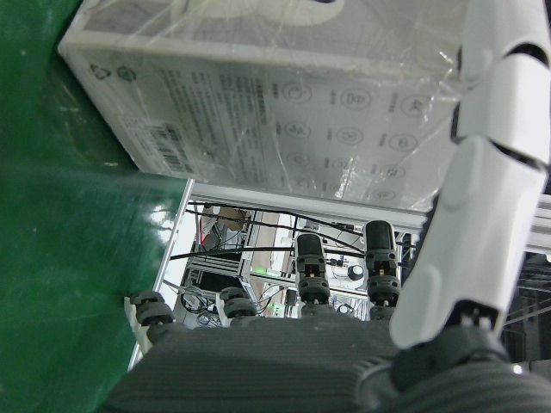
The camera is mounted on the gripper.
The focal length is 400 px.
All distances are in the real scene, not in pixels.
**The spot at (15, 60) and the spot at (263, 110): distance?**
roughly 7.3 cm

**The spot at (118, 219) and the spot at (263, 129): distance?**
roughly 9.7 cm

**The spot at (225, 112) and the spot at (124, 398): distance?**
roughly 9.5 cm

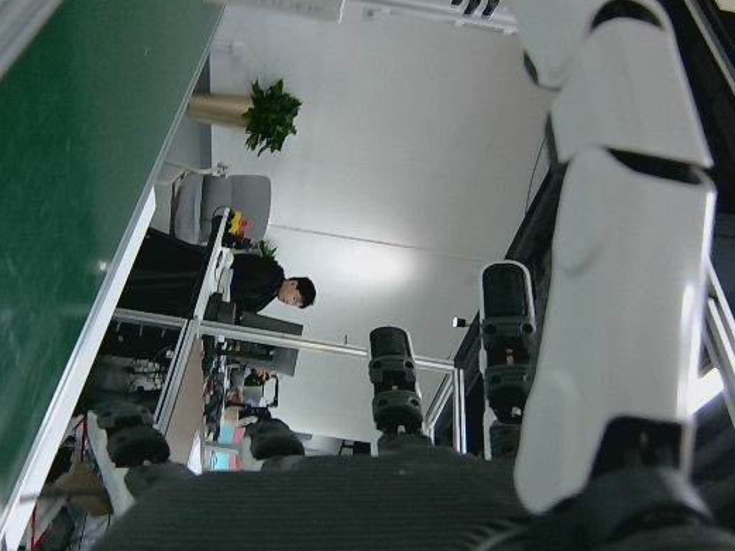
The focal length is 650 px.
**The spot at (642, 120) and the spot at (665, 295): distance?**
roughly 3.0 cm

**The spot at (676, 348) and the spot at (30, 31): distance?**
roughly 37.1 cm

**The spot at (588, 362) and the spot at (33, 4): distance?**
roughly 37.2 cm

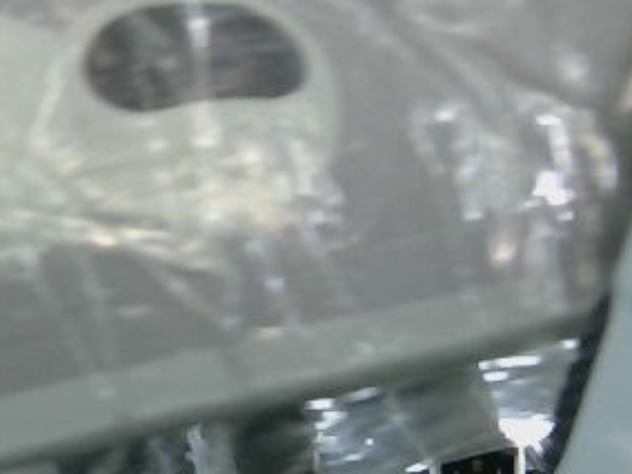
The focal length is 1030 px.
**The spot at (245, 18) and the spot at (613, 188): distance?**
roughly 4.8 cm

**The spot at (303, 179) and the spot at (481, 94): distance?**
roughly 2.4 cm

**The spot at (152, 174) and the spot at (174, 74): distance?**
roughly 1.4 cm

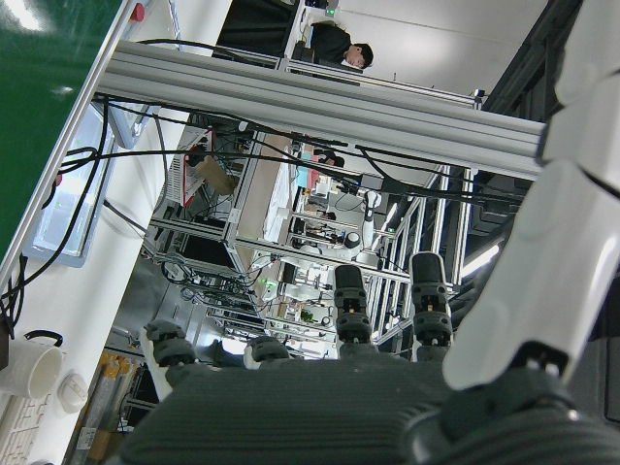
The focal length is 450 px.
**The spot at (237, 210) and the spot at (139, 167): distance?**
roughly 117.6 cm

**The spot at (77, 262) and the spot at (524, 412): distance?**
roughly 88.0 cm

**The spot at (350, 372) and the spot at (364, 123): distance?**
roughly 44.0 cm

